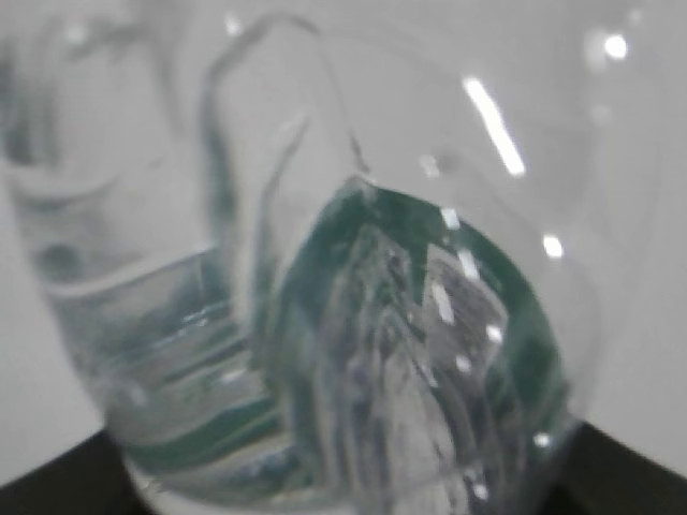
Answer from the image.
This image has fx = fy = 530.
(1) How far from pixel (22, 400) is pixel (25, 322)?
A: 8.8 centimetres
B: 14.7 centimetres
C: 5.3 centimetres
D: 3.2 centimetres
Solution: D: 3.2 centimetres
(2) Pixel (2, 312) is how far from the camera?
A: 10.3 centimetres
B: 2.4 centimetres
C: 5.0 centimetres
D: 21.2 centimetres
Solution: D: 21.2 centimetres
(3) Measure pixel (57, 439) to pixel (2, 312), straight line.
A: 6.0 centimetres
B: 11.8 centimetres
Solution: A: 6.0 centimetres
